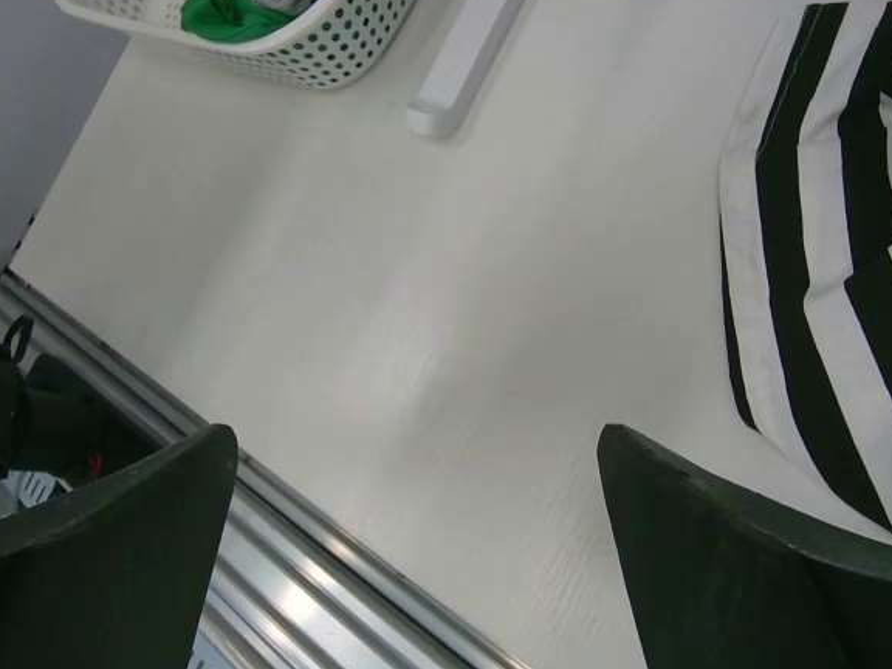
1. The green garment seen at (231, 17): left or right of the hand?
Left.
2. How far must I push the gripper forward so the fingertips line up with the green garment seen at (231, 17)?
Approximately 36.4 cm.
